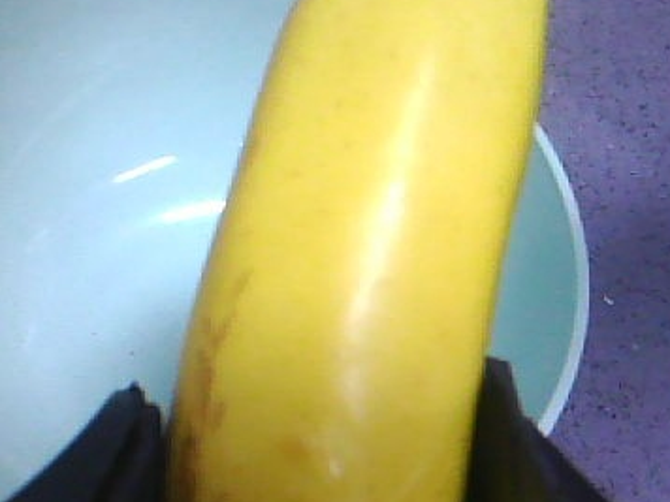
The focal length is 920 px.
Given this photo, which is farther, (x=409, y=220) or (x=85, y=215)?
(x=85, y=215)

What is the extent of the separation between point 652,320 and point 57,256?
22.4cm

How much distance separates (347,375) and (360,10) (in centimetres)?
4.5

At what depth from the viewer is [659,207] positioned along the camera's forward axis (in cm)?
39.1

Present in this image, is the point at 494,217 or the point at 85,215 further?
the point at 85,215

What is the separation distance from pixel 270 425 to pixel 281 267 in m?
0.018

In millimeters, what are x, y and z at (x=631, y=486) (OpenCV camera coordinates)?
(104, 82, 324)

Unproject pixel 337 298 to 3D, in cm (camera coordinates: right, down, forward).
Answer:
(0.0, 0.5, 10.2)

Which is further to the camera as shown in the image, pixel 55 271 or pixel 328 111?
pixel 55 271

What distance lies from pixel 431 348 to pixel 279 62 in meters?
0.042

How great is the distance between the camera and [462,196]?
10.8 centimetres

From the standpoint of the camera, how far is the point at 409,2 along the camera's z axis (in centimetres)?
11.1

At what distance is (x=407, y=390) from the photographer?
10.2 centimetres

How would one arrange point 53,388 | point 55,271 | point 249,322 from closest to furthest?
point 249,322 < point 53,388 < point 55,271

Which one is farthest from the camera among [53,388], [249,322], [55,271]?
[55,271]

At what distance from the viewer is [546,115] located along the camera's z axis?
408 mm

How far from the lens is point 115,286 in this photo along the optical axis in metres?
0.316

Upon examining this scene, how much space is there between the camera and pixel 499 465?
10.9 centimetres

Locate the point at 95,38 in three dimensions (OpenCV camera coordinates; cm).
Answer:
(-7.6, -6.8, 29.5)

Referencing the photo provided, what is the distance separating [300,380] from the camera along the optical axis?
0.329ft

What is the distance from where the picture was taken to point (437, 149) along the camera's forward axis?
0.352 ft

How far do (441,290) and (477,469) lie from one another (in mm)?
25

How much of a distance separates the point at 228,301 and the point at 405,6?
0.135 ft
